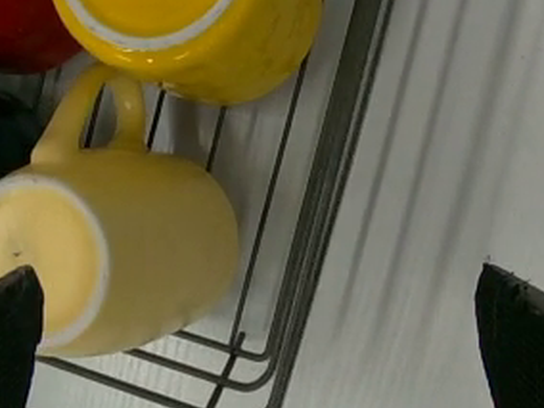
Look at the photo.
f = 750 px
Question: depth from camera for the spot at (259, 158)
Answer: 348 millimetres

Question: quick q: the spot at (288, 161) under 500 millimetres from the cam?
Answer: Yes

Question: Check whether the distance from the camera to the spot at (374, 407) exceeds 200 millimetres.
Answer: Yes

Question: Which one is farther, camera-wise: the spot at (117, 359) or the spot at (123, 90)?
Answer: The spot at (117, 359)

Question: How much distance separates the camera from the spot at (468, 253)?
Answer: 333 millimetres

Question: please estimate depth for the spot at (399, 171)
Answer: 337 millimetres

